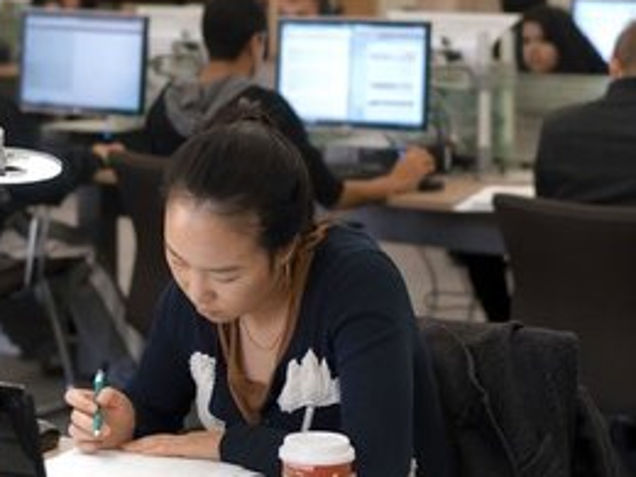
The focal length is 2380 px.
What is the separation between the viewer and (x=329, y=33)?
6459mm

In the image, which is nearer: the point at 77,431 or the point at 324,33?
the point at 77,431

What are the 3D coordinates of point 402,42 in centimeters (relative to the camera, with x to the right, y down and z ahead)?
(22, -52, 632)

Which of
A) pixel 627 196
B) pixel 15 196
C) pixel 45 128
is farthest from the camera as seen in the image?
pixel 45 128

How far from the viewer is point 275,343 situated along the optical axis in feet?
9.27

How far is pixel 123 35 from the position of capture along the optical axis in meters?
7.05

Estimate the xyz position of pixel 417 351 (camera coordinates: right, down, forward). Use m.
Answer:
(0.12, 0.13, 2.76)

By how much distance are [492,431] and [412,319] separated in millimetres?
172

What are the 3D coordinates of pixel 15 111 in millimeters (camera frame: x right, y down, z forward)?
(-790, -333, 6199)

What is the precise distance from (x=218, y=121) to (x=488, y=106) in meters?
3.41

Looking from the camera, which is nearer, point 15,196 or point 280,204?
point 280,204

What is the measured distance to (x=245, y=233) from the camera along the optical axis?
2632mm

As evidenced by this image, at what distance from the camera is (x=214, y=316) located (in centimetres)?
269

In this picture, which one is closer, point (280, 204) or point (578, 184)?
point (280, 204)

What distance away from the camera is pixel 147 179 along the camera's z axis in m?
5.24

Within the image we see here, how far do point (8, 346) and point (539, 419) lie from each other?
12.8ft

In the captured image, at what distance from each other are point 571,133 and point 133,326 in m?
1.13

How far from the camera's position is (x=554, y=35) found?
765 centimetres

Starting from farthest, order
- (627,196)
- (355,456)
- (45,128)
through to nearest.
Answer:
1. (45,128)
2. (627,196)
3. (355,456)

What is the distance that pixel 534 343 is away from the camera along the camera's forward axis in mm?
2808

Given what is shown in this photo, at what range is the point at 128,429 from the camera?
2815 millimetres

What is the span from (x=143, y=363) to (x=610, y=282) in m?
1.75
